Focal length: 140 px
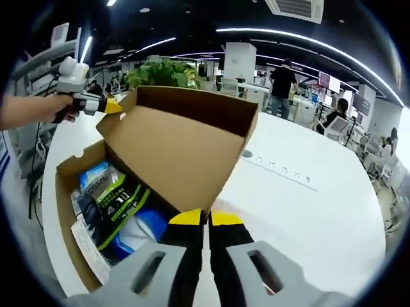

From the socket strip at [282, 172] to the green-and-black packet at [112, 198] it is 40.0 centimetres.
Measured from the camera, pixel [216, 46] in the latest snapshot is 461.6 centimetres away.
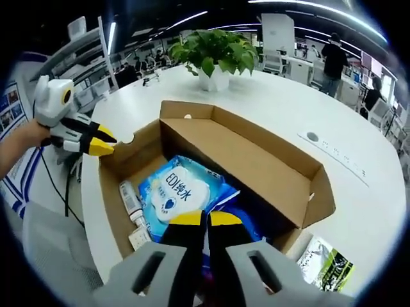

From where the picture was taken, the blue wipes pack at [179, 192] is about 16.0 centimetres away.
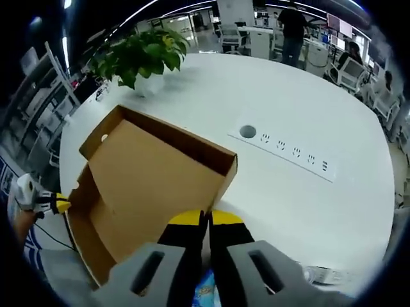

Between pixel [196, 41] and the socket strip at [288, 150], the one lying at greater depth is pixel [196, 41].
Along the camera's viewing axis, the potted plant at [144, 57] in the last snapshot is 34.7 centimetres out.
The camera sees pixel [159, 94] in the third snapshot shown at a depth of 50.8 centimetres.
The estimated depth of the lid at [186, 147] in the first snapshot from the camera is 19.2 centimetres.
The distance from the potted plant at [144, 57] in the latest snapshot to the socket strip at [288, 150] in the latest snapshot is 51.7 centimetres.
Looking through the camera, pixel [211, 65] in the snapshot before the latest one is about 39.9 centimetres away.
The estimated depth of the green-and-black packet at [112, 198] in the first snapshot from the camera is 16.6 centimetres.
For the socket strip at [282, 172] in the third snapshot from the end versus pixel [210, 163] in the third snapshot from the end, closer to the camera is pixel [210, 163] in the third snapshot from the end.
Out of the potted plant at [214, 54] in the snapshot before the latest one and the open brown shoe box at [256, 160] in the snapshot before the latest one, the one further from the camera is the potted plant.
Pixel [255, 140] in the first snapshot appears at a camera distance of 48.1 centimetres.
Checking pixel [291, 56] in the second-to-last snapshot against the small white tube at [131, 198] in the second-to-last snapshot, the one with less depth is the small white tube at [131, 198] in the second-to-last snapshot.
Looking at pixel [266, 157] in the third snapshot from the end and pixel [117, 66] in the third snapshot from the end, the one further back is pixel [117, 66] in the third snapshot from the end.
